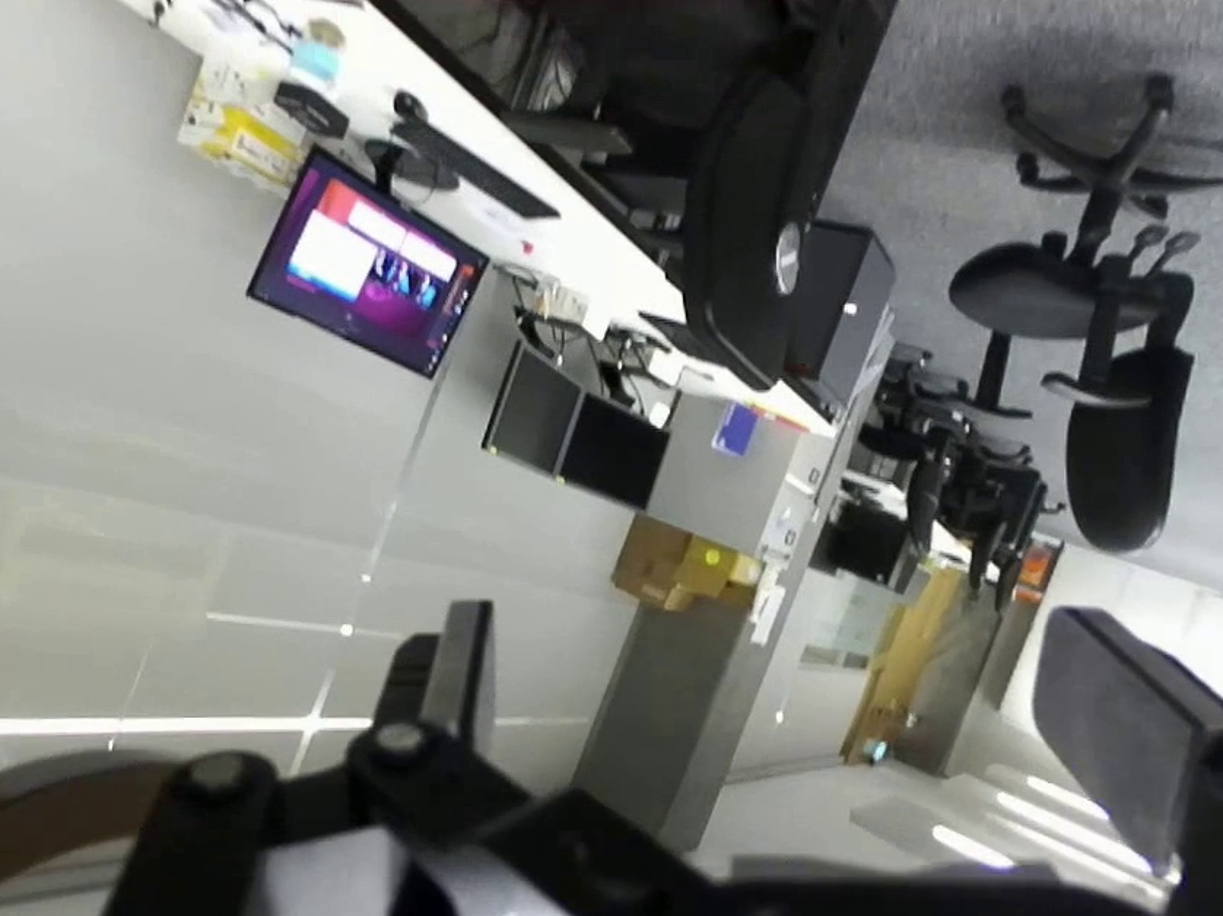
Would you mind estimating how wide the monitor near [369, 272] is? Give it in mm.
around 350 mm
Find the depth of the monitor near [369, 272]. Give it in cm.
around 241.3 cm
